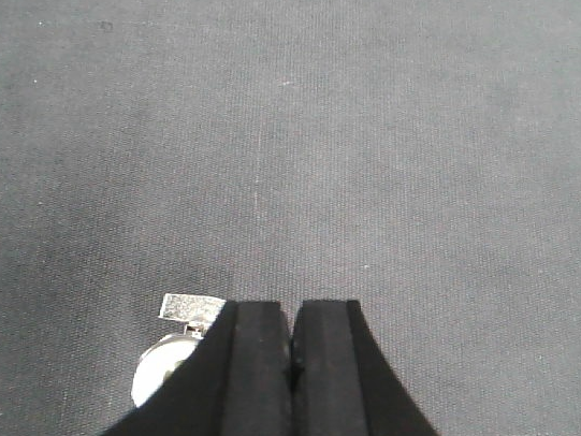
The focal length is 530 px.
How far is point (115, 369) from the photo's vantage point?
0.983 feet

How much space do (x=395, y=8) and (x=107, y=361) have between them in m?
0.305

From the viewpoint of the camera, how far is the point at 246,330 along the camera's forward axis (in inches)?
3.84

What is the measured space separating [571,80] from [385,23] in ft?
0.449

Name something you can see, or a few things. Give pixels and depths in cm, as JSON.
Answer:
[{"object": "valve", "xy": [164, 359], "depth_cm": 27.1}]

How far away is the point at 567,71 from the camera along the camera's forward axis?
376 mm

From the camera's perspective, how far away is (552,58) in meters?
0.378

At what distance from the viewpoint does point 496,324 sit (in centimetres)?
32.7

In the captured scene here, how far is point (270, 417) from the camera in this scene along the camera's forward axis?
0.249 feet

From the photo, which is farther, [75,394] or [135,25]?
[135,25]

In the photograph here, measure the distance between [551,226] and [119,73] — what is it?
301 millimetres

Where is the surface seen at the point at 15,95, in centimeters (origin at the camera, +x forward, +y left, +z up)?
(34.3, 18.0, 8.1)

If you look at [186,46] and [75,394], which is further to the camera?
[186,46]

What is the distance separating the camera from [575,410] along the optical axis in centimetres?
31.3

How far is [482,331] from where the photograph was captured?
0.325 metres

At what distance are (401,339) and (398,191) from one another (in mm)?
92

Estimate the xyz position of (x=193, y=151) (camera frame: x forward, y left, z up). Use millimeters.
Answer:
(340, 63, 43)
